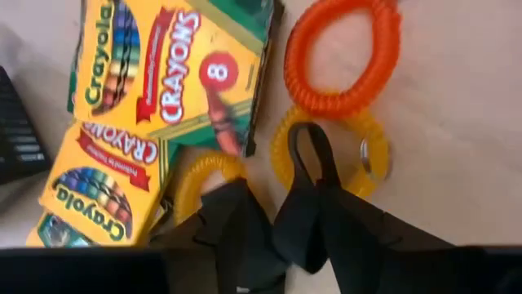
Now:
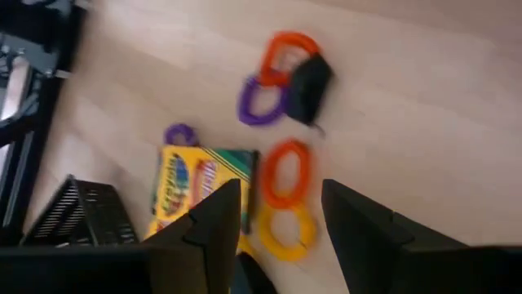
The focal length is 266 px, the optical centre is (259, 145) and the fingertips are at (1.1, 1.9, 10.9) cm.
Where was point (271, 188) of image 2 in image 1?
[304, 72]
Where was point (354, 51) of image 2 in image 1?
out of view
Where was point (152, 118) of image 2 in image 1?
out of view
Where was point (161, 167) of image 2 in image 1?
[85, 25]
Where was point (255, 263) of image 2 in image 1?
[257, 202]
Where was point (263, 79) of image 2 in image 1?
out of view
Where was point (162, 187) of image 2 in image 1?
[87, 61]
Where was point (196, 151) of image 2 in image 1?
out of view
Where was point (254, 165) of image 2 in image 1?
[274, 29]
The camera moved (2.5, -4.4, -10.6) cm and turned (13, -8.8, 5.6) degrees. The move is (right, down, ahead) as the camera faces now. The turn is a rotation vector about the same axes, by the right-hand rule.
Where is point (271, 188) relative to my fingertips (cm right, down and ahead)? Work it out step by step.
Match in image 1: (304, 72)
Lens distortion: small
Corrected for the turn = (304, 72) rotated by (-13, 8.8, -5.6) degrees = (341, 127)
Disparity in x = 341 - 271 = 70 px
Pixels from centre = 341 - 259 = 82 px
Depth = (focal length * move right - pixels from centre * move ahead) / disparity = (266 * 2.5 - 82 * (-10.6)) / 70 = (665 - (-869.2)) / 70 = 1534.2 / 70 = 21.9 cm
Right of the camera = (x - centre x) * depth / focal length = (271 - 259) * 21.9 / 266 = 1.0 cm
Down from the camera = (y - centre y) * depth / focal length = (188 - 145) * 21.9 / 266 = 3.5 cm
Offset = (right, down, depth) - fingertips = (1.0, 3.5, 21.9) - (1.1, 1.9, 10.9) = (-0.1, 1.6, 11.0) cm
Would closing now pinch that exact spot? no
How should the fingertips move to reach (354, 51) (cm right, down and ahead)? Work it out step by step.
Match in image 1: out of view, so can't triangulate
Estimated depth: about 20.2 cm
Right of the camera = (x - centre x) * depth / focal length = (354 - 259) * 20.2 / 266 = 7.2 cm
Down from the camera = (y - centre y) * depth / focal length = (51 - 145) * 20.2 / 266 = -7.1 cm
Offset = (right, down, depth) - fingertips = (7.2, -7.1, 20.2) - (1.1, 1.9, 10.9) = (6.1, -9.0, 9.3) cm
Would closing now pinch that exact spot? no
